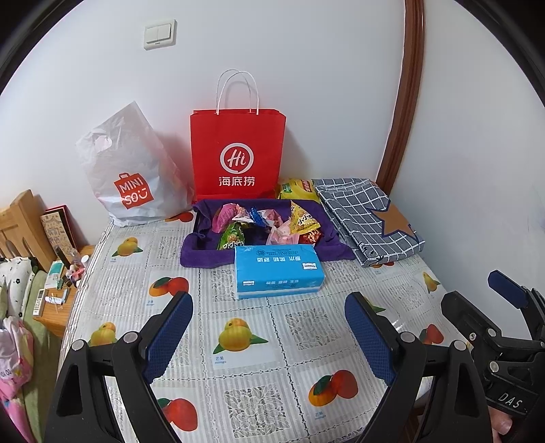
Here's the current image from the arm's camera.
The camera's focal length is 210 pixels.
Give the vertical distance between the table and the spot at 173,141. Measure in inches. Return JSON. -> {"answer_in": 7}
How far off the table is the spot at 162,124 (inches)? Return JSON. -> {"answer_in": 10}
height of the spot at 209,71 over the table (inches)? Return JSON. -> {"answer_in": 15}
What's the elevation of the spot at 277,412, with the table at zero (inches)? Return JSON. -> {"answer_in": 0}
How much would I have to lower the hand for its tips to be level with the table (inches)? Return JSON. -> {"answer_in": 9}
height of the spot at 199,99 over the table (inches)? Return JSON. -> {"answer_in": 12}
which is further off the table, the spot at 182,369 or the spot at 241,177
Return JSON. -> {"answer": "spot at 241,177"}
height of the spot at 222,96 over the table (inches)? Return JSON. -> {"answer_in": 12}
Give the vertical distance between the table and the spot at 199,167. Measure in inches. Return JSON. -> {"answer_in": 5}
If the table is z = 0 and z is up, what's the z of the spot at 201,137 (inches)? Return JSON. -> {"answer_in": 8}
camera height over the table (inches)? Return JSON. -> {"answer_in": 13}
